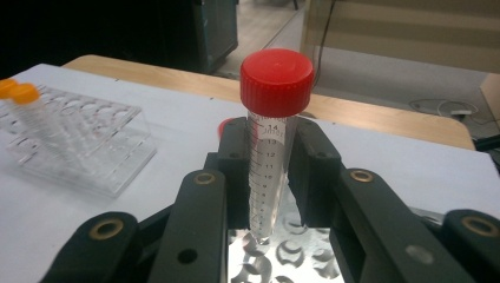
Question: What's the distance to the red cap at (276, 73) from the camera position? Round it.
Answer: Estimated at 6 centimeters.

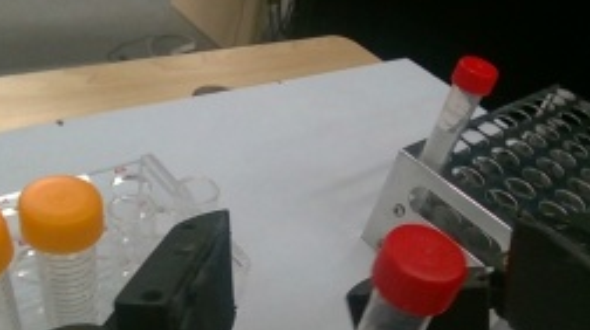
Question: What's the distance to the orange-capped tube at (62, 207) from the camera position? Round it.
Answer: Estimated at 13 centimeters.

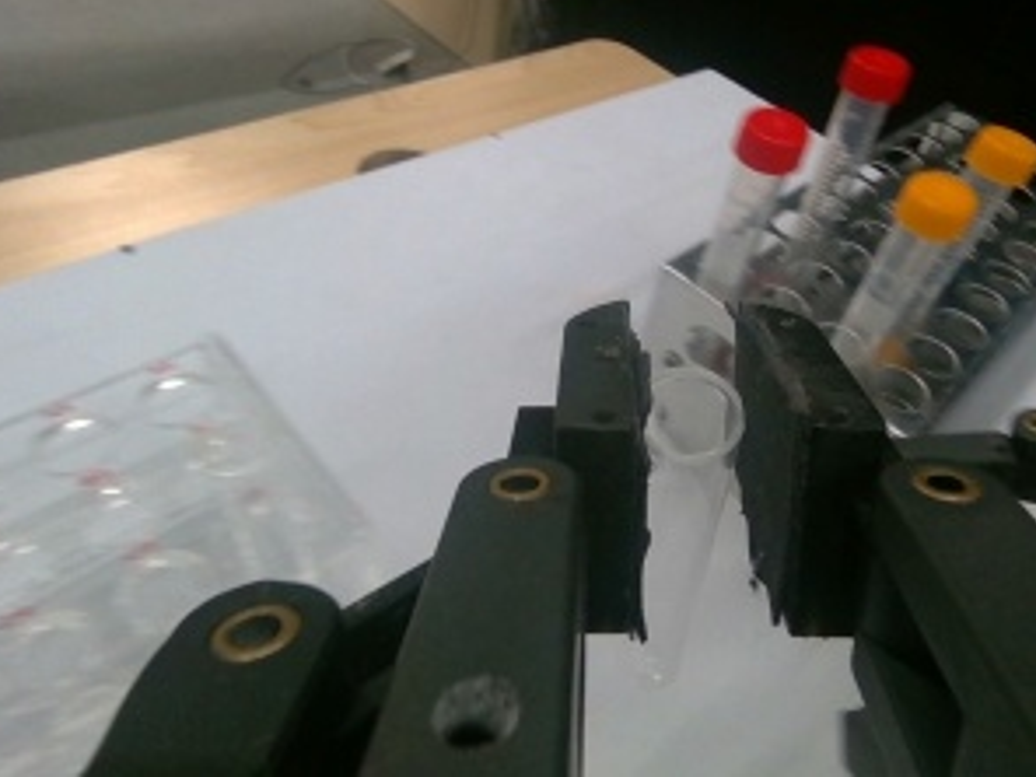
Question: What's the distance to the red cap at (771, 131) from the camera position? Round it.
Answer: Estimated at 22 centimeters.

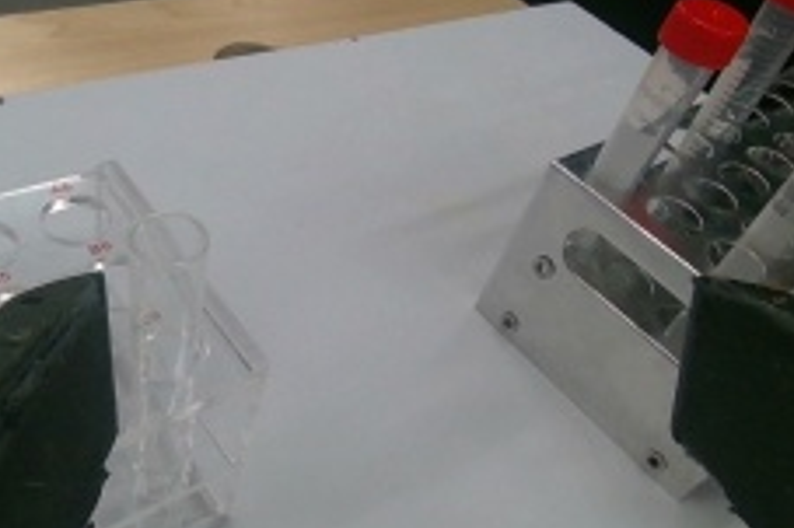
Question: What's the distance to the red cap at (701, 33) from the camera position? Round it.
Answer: Estimated at 20 centimeters.

